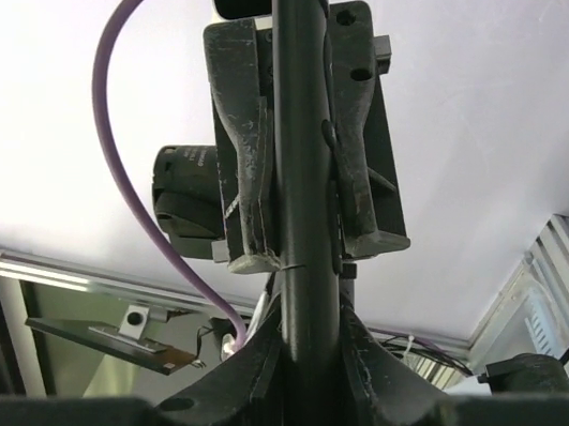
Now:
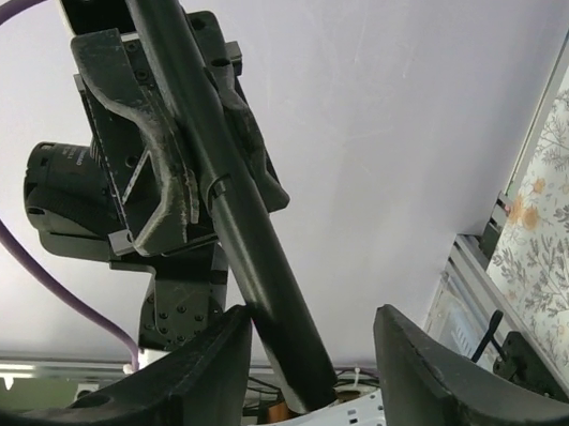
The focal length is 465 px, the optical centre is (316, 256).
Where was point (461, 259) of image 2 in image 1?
[553, 243]
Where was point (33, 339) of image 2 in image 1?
[91, 253]
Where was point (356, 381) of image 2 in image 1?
[408, 349]
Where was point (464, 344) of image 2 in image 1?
[540, 335]
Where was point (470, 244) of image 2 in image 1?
[568, 228]
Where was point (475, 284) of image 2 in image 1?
[567, 273]
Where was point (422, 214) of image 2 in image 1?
[520, 186]
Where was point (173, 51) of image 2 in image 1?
moved
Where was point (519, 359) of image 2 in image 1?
out of view
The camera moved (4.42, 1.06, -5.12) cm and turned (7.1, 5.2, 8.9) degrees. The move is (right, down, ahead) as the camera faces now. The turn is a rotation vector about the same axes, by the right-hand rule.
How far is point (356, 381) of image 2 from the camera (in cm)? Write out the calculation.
Same point in image 1: (408, 349)
Lens distortion: small
With the camera's turn undone = (408, 349) rotated by (-7.1, -5.2, -8.9) degrees = (385, 396)
Shift in x = 385 - 356 = 29 px
Pixels from centre = 385 - 316 = 69 px
Depth = (focal length * move right - pixels from centre * move ahead) / shift = (465 * 4.42 - 69 * (-5.12)) / 29 = (2055.3 - (-353.28)) / 29 = 2408.58 / 29 = 83.1 cm
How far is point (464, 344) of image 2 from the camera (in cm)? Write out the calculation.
Same point in image 1: (540, 335)
Lens distortion: small
With the camera's turn undone = (540, 335) rotated by (-7.1, -5.2, -8.9) degrees = (508, 359)
Shift in x = 508 - 464 = 44 px
Pixels from centre = 508 - 316 = 192 px
Depth = (focal length * move right - pixels from centre * move ahead) / shift = (465 * 4.42 - 192 * (-5.12)) / 44 = (2055.3 - (-983.04)) / 44 = 3038.34 / 44 = 69.1 cm
